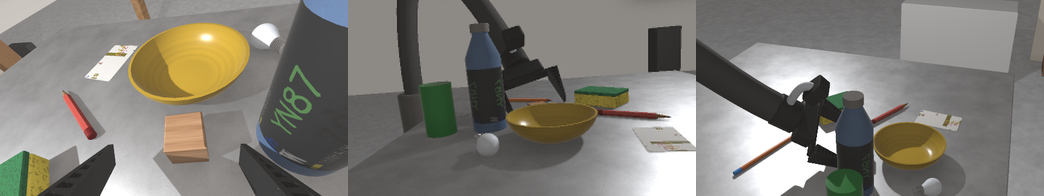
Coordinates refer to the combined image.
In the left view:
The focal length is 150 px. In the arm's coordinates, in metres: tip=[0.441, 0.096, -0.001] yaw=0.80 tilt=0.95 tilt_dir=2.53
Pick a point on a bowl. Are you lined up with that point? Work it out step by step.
Bowl: pixel (189, 63)
Spot straight below the gripper: (181, 162)
Offset right in the image ≈ 0.015 m
Offset up in the image ≈ 0.121 m
Image right, in the arm's axes = (cos(yaw), sin(yaw)) = (cos(0.80), sin(0.80)) = (0.697, 0.717)
Image up, in the arm's axes = (-sin(yaw), cos(yaw)) = (-0.717, 0.697)
Move = offset right * image right + offset up * image up = 0.015 * (0.697, 0.717) + 0.121 * (-0.717, 0.697) = (-0.076, 0.095) m
Target = tip + move = (0.441, 0.096) + (-0.076, 0.095) = (0.365, 0.191) m
Length of the move = sqrt((-0.076)^2 + 0.095^2) = 0.122 m
Lined up (within 0.02 m)? 0.122 >= 0.02, so no
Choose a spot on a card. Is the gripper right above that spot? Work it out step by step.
Card: pixel (111, 63)
Spot straight below the gripper: (181, 162)
Offset right in the image ≈ -0.111 m
Offset up in the image ≈ 0.164 m
Image right, in the arm's axes = (cos(yaw), sin(yaw)) = (cos(0.80), sin(0.80)) = (0.697, 0.717)
Image up, in the arm's axes = (-sin(yaw), cos(yaw)) = (-0.717, 0.697)
Move = offset right * image right + offset up * image up = -0.111 * (0.697, 0.717) + 0.164 * (-0.717, 0.697) = (-0.195, 0.035) m
Target = tip + move = (0.441, 0.096) + (-0.195, 0.035) = (0.246, 0.131) m
Length of the move = sqrt((-0.195)^2 + 0.035^2) = 0.198 m
Lined up (within 0.02 m)? 0.198 >= 0.02, so no
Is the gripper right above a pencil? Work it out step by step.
Pencil: pixel (80, 117)
Spot straight below the gripper: (181, 162)
Offset right in the image ≈ -0.115 m
Offset up in the image ≈ 0.054 m
Image right, in the arm's axes = (cos(yaw), sin(yaw)) = (cos(0.80), sin(0.80)) = (0.697, 0.717)
Image up, in the arm's axes = (-sin(yaw), cos(yaw)) = (-0.717, 0.697)
Move = offset right * image right + offset up * image up = -0.115 * (0.697, 0.717) + 0.054 * (-0.717, 0.697) = (-0.119, -0.045) m
Target = tip + move = (0.441, 0.096) + (-0.119, -0.045) = (0.322, 0.051) m
Length of the move = sqrt((-0.119)^2 + (-0.045)^2) = 0.127 m
Lined up (within 0.02 m)? 0.127 >= 0.02, so no
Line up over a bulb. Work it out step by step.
Bulb: pixel (267, 38)
Spot straight below the gripper: (181, 162)
Offset right in the image ≈ 0.103 m
Offset up in the image ≈ 0.118 m
Image right, in the arm's axes = (cos(yaw), sin(yaw)) = (cos(0.80), sin(0.80)) = (0.697, 0.717)
Image up, in the arm's axes = (-sin(yaw), cos(yaw)) = (-0.717, 0.697)
Move = offset right * image right + offset up * image up = 0.103 * (0.697, 0.717) + 0.118 * (-0.717, 0.697) = (-0.013, 0.156) m
Target = tip + move = (0.441, 0.096) + (-0.013, 0.156) = (0.428, 0.252) m
Length of the move = sqrt((-0.013)^2 + 0.156^2) = 0.157 m
Lined up before moving (within 0.02 m)? 0.157 >= 0.02, so no
